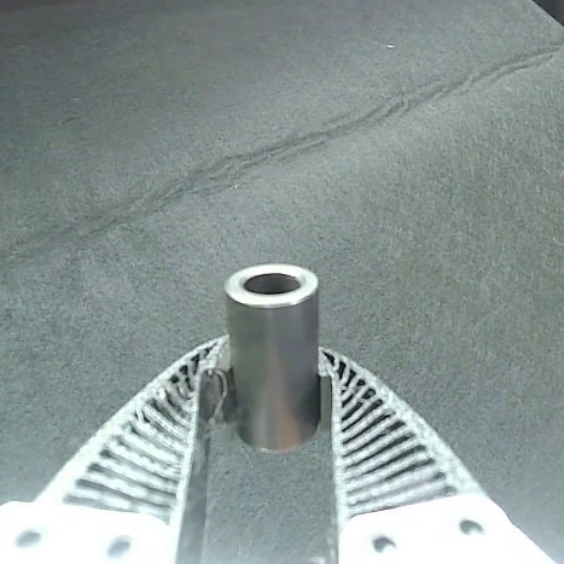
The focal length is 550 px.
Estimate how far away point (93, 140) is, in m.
0.32
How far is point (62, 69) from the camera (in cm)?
34.3
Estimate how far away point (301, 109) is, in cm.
36.2
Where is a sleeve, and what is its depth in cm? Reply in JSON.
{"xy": [269, 347], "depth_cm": 11.6}
